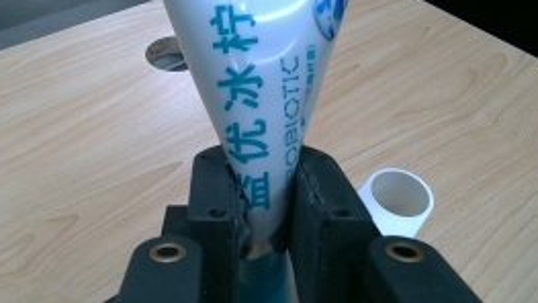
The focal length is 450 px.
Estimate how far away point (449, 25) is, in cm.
40.5
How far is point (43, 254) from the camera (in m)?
0.24
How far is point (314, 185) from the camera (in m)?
0.09
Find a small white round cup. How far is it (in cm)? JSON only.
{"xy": [397, 195], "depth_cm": 15.9}
